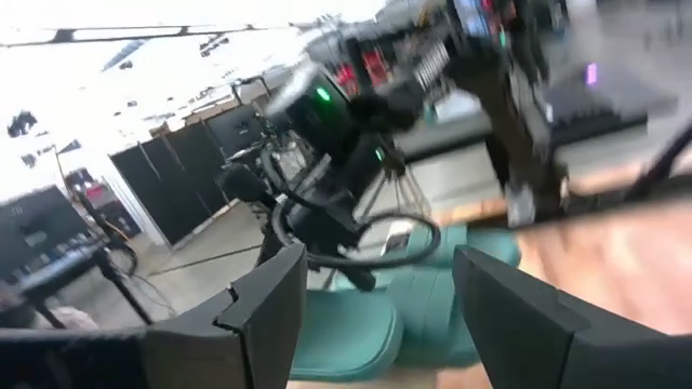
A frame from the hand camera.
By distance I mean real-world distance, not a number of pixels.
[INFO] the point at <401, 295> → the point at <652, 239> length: 0.446 m
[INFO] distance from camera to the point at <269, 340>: 0.072 m
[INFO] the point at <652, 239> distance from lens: 0.532 m
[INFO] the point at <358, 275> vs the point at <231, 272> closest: the point at <358, 275>
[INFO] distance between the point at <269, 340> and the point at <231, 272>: 3.182 m
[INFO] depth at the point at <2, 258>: 2.282 m
